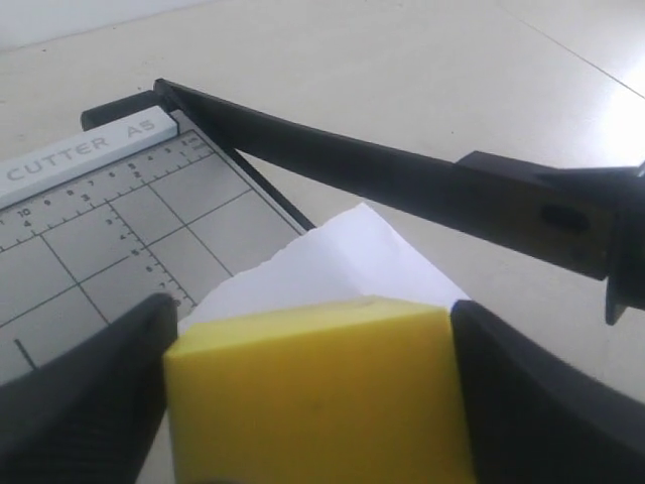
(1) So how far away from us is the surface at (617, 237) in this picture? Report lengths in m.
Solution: 0.129 m
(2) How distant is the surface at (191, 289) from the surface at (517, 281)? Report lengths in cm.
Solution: 19.2 cm
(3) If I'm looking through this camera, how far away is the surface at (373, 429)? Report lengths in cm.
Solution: 9.5 cm
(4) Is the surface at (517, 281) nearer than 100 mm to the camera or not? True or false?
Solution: false
